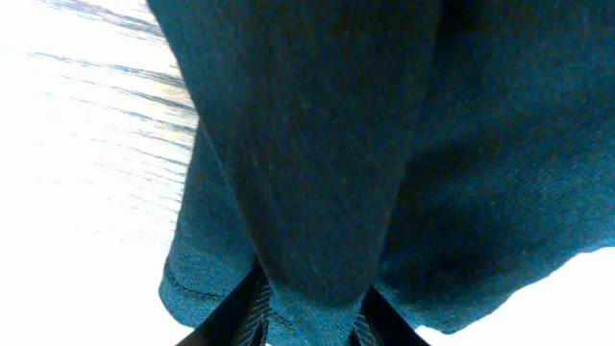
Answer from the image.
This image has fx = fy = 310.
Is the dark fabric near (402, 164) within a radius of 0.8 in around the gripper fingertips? nope
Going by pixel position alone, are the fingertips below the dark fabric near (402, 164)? yep
